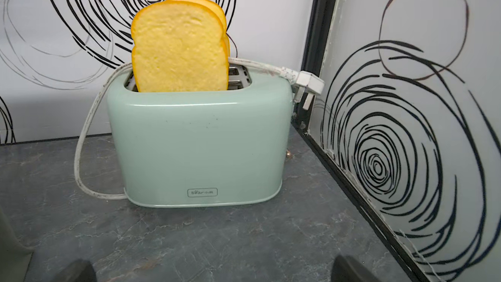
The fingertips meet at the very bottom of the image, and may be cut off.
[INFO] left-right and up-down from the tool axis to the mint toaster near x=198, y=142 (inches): left: 0.7; down: 2.3
